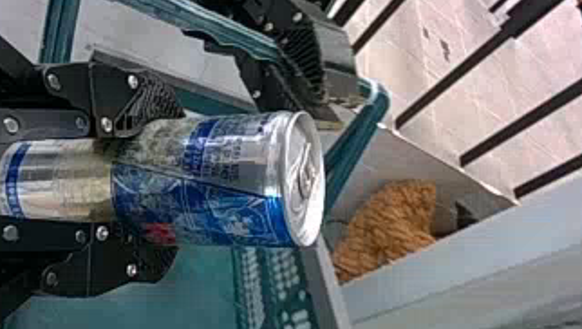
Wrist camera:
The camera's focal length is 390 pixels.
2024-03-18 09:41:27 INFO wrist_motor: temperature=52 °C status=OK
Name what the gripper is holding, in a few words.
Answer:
a blue and silver can
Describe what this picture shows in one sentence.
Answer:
A black robotic gripper holds a blue and silver drink can sideways above teal plastic containers, with a fuzzy orange-brown object, dark bars and a tiled floor beyond.
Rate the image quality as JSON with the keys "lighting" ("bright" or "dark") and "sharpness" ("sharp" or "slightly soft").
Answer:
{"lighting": "bright", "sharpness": "slightly soft"}
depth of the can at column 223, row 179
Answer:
Its depth is about 5.3in.
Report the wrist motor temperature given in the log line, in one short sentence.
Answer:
The wrist motor temperature is 52 °C.
